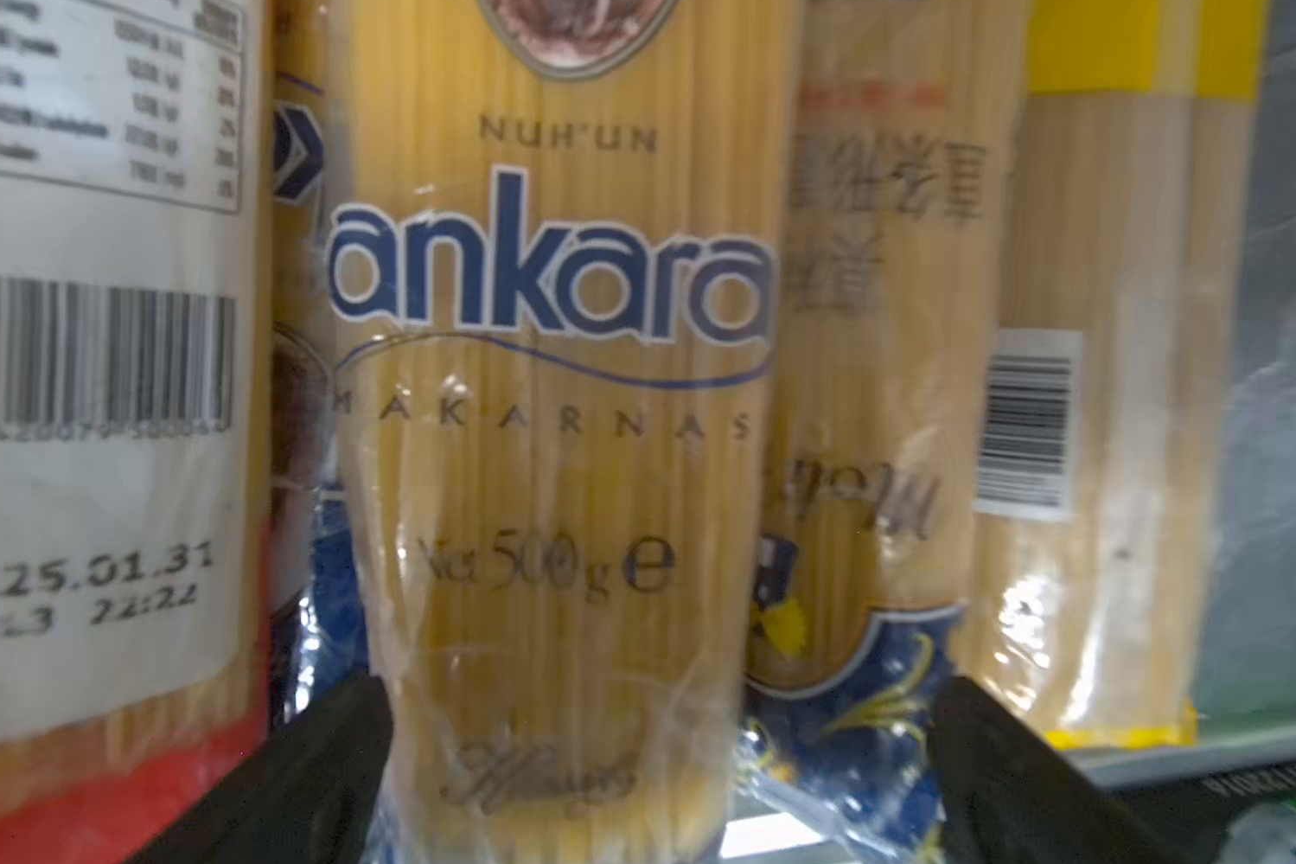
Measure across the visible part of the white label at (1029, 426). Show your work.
Actual size ≈ 3.8 cm
Edge pixels: (1022, 517), (1038, 329)
Apparent size = √((1038 − 1022)² + (517 − 329)²) = 189 px
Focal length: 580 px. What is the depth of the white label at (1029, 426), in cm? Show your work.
Distance = focal length × actual size ÷ apparent size = 580 × 3.8 ÷ 189 = 11.7 cm
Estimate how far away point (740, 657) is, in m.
0.111
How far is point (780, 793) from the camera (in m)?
0.123
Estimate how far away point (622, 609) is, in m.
0.100
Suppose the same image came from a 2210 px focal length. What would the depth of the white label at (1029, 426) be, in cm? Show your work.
Distance = focal length × actual size ÷ apparent size = 2210 × 3.8 ÷ 189 = 44.4 cm
